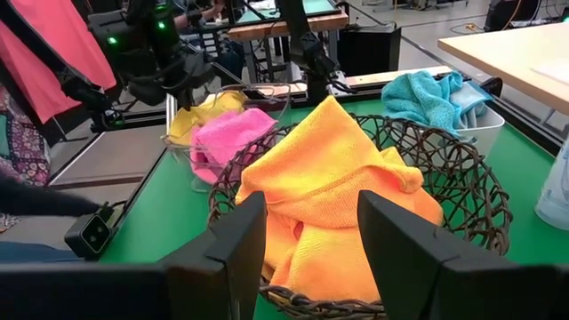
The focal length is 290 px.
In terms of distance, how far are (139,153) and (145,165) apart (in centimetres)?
30.3

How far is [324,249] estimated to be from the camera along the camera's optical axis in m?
0.250

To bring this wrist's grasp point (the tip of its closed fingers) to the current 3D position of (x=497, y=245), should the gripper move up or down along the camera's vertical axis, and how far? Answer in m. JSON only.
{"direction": "down", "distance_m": 0.053}

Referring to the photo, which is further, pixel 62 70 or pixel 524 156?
pixel 62 70

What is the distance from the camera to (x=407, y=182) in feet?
1.015

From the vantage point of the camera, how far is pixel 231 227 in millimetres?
75

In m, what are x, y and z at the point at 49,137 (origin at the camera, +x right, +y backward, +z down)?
(-2.493, -3.046, -0.223)

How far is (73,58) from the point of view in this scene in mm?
3017

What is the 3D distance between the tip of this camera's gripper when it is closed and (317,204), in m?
0.163

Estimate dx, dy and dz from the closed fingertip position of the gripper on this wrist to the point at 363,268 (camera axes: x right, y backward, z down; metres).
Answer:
(0.060, -0.145, 0.078)

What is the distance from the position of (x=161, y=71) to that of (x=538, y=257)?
609 mm

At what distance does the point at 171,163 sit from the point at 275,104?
0.879 ft

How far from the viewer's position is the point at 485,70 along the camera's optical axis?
789 mm

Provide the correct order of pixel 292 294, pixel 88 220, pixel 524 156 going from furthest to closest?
pixel 524 156, pixel 88 220, pixel 292 294

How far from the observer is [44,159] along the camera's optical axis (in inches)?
106.06

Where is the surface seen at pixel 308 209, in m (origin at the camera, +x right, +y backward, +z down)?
(0.024, -0.271, 0.048)

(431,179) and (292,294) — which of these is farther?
(431,179)

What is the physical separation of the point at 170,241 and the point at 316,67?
0.492 metres

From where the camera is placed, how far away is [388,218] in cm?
8.1

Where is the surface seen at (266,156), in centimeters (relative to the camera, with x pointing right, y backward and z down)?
(-1.8, -29.6, -0.2)

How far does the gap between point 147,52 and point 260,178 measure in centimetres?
35.2

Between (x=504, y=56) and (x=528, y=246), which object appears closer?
(x=528, y=246)

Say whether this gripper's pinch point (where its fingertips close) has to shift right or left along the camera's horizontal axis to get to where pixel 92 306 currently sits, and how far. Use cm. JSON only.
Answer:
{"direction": "left", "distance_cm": 3.4}

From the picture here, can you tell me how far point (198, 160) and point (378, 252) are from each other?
0.415 m

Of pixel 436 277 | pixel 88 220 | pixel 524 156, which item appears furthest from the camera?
pixel 524 156

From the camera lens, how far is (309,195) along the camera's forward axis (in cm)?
27.9

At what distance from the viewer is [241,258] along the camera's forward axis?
67 millimetres
